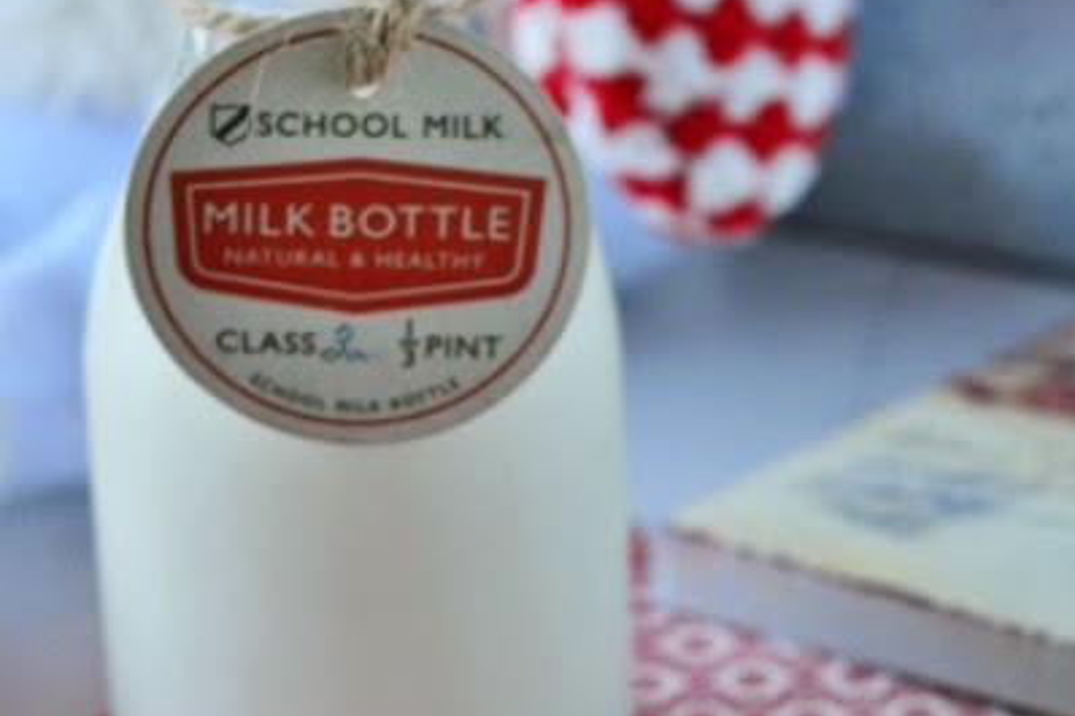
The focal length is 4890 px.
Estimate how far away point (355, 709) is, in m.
0.520
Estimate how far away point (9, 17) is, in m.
0.629
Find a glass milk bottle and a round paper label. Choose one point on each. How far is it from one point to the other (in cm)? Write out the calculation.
Glass milk bottle: pixel (355, 358), depth ≈ 50.5 cm
Round paper label: pixel (357, 228), depth ≈ 50.3 cm
Offset in the image plane ≈ 1.3 cm
Depth offset = 50.5 − 50.3 = 0.2 cm
Total distance = √(offset in the image plane² + depth offset²) = √(1.3² + 0.2²) = 1.3 cm
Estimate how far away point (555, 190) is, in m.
0.511
